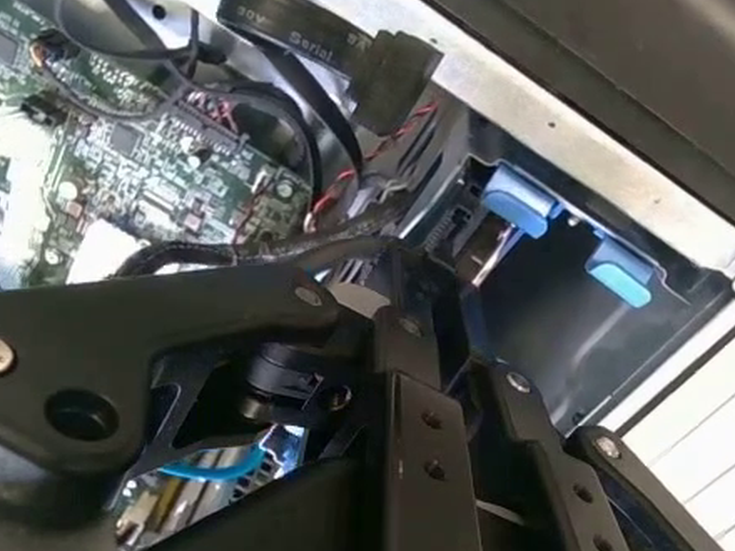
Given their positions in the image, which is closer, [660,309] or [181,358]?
[181,358]

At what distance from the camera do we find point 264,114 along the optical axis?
0.968 feet

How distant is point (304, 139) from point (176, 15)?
7.3 cm

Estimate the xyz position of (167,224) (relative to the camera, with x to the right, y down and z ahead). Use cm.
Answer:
(-9.5, -2.4, 32.2)

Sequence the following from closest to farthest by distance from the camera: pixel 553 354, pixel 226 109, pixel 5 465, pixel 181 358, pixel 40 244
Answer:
pixel 5 465, pixel 181 358, pixel 553 354, pixel 226 109, pixel 40 244

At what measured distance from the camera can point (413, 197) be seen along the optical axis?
0.189m

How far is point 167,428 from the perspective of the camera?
0.094 m

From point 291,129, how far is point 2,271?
0.567 feet

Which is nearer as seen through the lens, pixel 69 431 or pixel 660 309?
pixel 69 431

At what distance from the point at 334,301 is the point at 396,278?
2.9 cm

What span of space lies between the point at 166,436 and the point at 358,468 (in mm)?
28

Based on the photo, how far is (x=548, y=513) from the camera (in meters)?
0.088

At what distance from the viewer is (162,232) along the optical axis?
32.4 cm

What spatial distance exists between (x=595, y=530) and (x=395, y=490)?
0.030m

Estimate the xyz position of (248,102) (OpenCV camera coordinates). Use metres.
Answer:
(-0.049, -0.071, 0.282)

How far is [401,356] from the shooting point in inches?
4.33

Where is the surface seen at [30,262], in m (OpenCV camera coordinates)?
(-0.170, -0.006, 0.343)

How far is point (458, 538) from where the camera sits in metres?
0.074

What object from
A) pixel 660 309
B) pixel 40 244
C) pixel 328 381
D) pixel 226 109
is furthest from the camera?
pixel 40 244

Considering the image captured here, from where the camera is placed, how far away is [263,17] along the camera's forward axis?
10.2 centimetres

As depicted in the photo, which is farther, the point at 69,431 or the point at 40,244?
the point at 40,244

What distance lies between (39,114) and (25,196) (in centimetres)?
4.3

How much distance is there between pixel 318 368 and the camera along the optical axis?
0.109 meters
